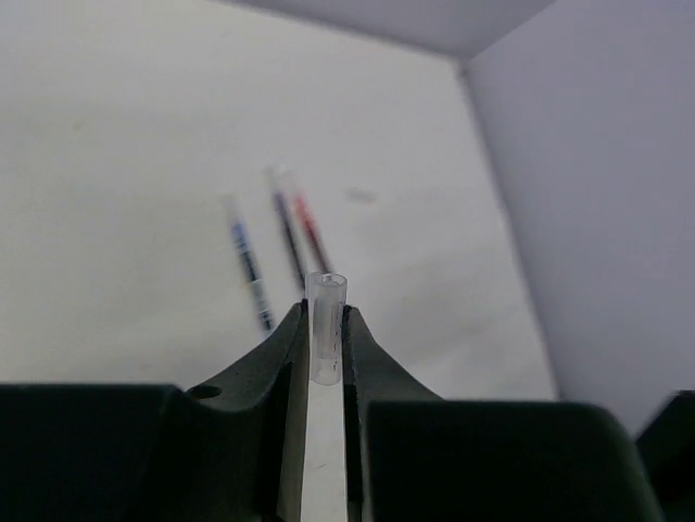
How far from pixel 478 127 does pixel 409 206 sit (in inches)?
13.04

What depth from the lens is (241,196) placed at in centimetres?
41.1

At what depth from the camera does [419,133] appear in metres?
0.624

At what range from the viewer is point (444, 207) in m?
0.625

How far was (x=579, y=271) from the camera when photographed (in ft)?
2.344

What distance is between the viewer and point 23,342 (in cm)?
28.0

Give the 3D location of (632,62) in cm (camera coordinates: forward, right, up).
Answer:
(61.1, 41.7, 29.2)

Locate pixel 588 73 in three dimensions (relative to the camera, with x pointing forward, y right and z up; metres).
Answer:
(0.653, 0.376, 0.296)

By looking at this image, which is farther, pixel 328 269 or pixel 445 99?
pixel 445 99

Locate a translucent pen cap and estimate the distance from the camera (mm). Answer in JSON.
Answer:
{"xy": [327, 348], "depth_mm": 156}

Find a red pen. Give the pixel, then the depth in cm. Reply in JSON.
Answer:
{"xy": [312, 233], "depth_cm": 45.6}

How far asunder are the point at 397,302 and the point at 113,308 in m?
0.312

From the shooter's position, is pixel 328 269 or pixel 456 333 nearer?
pixel 328 269

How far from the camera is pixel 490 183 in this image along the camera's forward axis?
0.729 metres

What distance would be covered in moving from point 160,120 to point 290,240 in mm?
162

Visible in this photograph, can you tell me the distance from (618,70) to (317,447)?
2.202ft

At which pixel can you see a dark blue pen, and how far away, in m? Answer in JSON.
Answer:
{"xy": [248, 262], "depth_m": 0.399}

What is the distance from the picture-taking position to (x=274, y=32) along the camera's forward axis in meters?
0.484

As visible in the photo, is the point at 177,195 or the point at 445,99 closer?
the point at 177,195

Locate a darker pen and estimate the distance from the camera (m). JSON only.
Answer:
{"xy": [288, 231], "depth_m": 0.436}

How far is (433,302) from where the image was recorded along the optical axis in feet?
1.843
